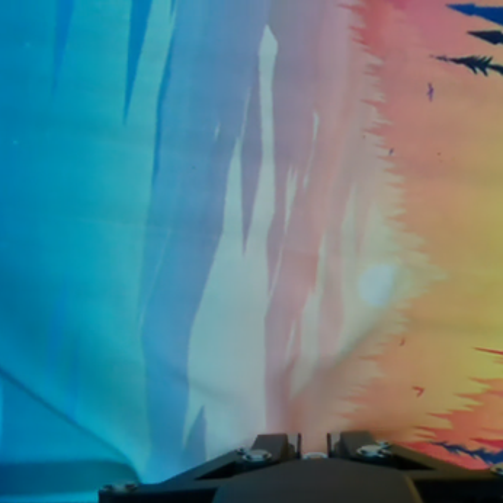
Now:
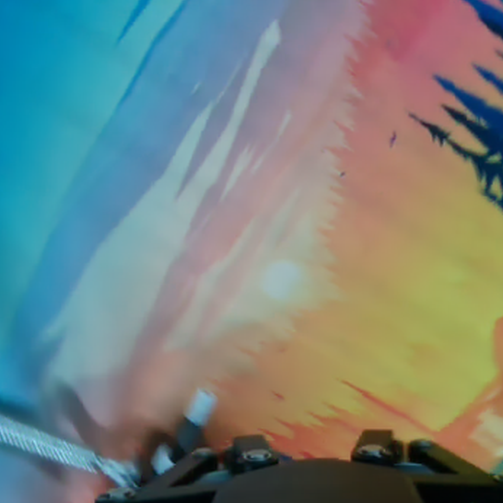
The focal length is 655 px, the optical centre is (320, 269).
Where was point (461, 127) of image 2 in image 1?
[500, 46]
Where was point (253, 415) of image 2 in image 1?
[404, 422]
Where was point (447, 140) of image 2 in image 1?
[489, 67]
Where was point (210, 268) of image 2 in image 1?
[302, 300]
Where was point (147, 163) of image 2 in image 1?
[202, 226]
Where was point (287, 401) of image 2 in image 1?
[432, 397]
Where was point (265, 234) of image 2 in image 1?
[342, 245]
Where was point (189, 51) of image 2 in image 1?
[195, 101]
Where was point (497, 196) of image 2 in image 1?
out of view
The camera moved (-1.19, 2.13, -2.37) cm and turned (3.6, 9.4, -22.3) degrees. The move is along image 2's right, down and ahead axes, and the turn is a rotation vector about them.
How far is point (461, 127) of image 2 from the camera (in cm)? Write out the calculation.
In image 1: (500, 46)
Lens distortion: small
With the camera's turn undone = (500, 46) rotated by (-3.6, -9.4, 22.3) degrees = (448, 158)
Shift in y = 158 - 127 = 31 px
Pixels from centre = 158 - 269 = -111 px
Depth = (focal length * move down - pixels from centre * move ahead) / shift = (655 * 2.13 - (-111) * (-2.37)) / 31 = (1395.15 - 263.07) / 31 = 1132.08 / 31 = 36.5 cm
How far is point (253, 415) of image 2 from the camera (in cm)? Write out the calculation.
In image 1: (404, 422)
Lens distortion: small
With the camera's turn undone = (404, 422) rotated by (-3.6, -9.4, 22.3) degrees = (226, 465)
Shift in y = 465 - 415 = 50 px
Pixels from centre = 465 - 269 = 196 px
Depth = (focal length * move down - pixels from centre * move ahead) / shift = (655 * 2.13 - 196 * (-2.37)) / 50 = (1395.15 - (-464.52)) / 50 = 1859.67 / 50 = 37.2 cm
